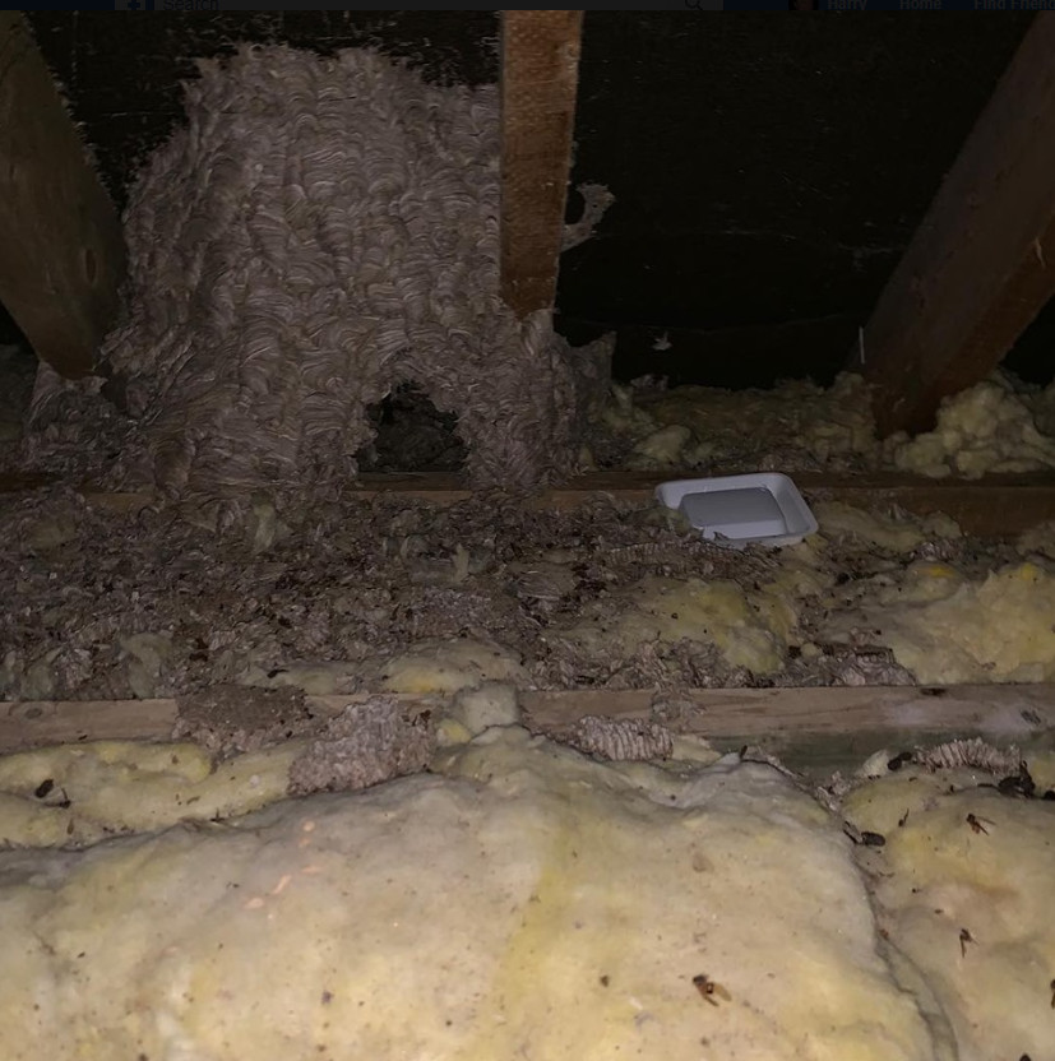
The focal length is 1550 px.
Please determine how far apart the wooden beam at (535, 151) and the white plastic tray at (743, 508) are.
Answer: roughly 0.46 m
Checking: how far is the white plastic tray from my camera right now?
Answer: roughly 1.59 m
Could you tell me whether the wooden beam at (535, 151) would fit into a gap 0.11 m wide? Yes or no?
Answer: yes
